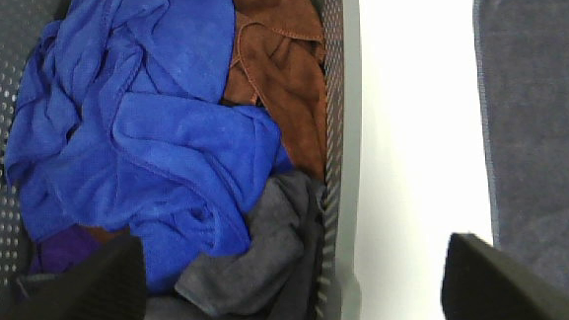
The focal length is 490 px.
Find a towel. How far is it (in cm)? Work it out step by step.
Pixel: (123, 140)
Edges: (25, 67), (271, 171)
Span in pixels = √((271 − 25)² + (171 − 67)²) = 267 px
Actual span ≈ 21.6 cm
Distance from the camera = focal length × actual span ÷ span in pixels = 490 × 21.6 ÷ 267 = 39.6 cm
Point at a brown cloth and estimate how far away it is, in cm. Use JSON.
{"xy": [279, 40], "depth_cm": 43.1}
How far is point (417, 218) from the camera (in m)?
0.442
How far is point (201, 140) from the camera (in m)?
0.394
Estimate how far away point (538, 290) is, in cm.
9.1
